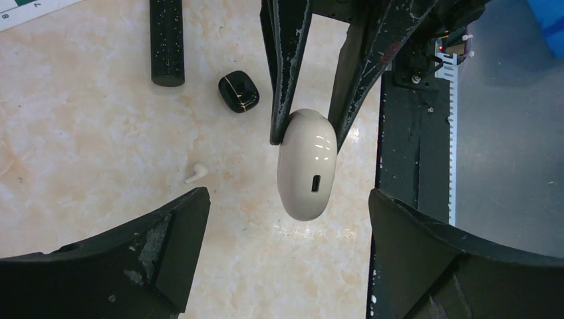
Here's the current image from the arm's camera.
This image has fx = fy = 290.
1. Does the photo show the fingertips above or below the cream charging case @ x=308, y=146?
Below.
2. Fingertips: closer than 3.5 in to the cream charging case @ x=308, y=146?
Yes.
